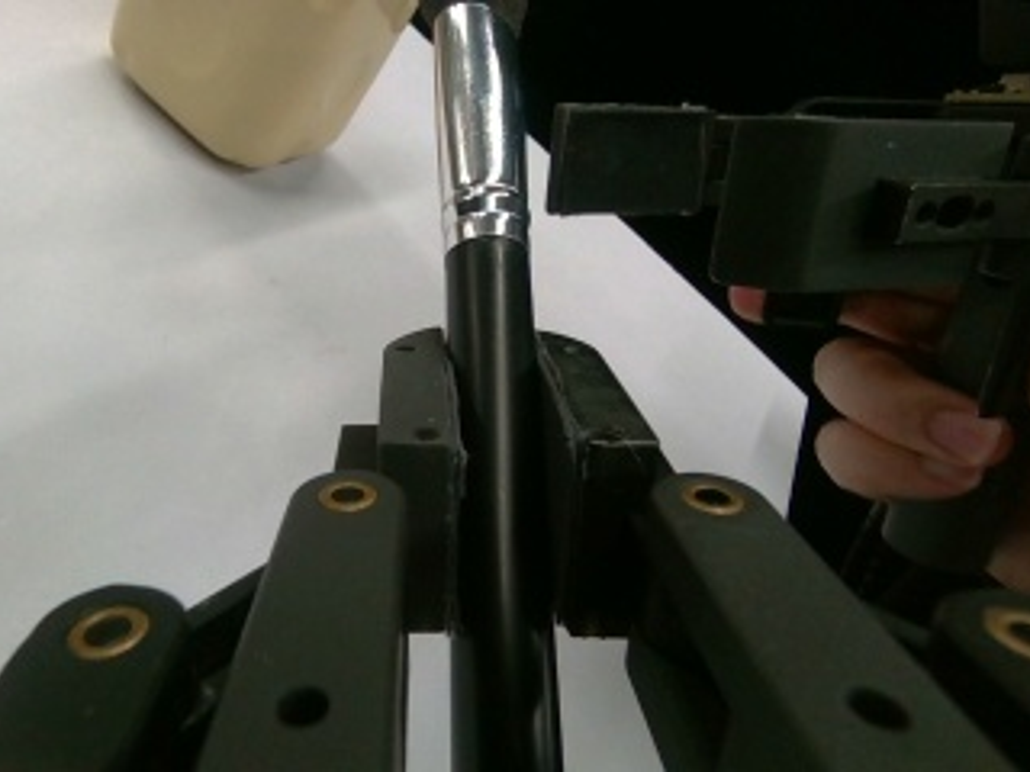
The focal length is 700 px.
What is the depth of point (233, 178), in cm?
27.7
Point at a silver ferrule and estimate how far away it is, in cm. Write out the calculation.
Pixel: (474, 40)
Edge pixels: (437, 126), (524, 122)
Size in pixels = sqrt((524 - 437)^2 + (126 - 122)^2) = 87 px
Actual size: about 1.2 cm
Distance from the camera = focal length * actual size / size in pixels = 700 * 1.2 / 87 = 9.7 cm
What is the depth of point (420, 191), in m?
0.35
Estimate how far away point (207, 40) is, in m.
0.24
